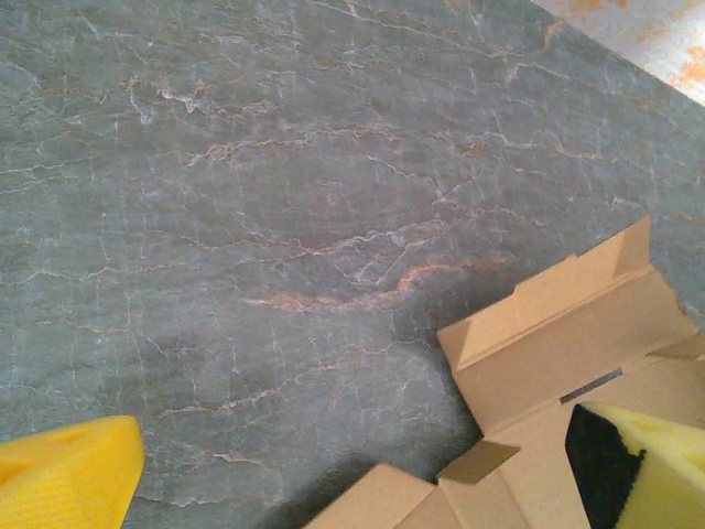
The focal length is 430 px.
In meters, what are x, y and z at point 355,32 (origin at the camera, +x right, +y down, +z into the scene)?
(0.006, -0.160, 0.295)

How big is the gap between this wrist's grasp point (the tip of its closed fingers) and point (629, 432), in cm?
5.2

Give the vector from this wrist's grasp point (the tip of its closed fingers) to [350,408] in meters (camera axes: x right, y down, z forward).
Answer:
(0.001, 0.046, 0.151)

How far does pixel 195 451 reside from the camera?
0.693 ft

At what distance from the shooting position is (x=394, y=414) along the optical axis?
25.3 centimetres

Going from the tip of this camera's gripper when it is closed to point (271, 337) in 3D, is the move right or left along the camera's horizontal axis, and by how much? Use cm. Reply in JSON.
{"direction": "left", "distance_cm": 4.2}

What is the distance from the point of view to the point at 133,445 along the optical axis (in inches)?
3.63

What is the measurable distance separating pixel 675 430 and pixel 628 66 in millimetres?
447

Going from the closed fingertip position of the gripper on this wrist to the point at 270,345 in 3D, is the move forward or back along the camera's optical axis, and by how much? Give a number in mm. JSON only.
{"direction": "forward", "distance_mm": 141}

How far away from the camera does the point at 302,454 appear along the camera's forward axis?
0.754 ft

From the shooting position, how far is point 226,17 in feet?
0.86

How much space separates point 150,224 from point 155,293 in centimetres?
3.6

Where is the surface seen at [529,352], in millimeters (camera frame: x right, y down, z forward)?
(107, 51, 253)

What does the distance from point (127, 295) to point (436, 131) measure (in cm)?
22.3

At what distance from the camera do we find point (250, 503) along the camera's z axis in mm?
216

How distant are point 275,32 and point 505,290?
0.23 metres

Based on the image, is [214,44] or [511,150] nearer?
[214,44]

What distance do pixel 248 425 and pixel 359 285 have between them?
99 mm

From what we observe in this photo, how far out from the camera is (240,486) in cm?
21.6

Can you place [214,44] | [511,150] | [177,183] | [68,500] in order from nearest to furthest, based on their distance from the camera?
[68,500]
[177,183]
[214,44]
[511,150]

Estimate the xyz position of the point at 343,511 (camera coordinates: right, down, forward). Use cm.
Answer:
(-0.2, 12.5, 21.9)

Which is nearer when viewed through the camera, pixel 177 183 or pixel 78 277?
pixel 78 277

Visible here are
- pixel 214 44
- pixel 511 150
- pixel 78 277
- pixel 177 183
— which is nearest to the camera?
pixel 78 277

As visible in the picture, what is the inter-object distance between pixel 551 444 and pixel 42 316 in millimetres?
287

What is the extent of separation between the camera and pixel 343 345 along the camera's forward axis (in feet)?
0.82

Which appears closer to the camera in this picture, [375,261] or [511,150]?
[375,261]

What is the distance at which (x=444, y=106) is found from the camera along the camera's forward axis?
312 mm
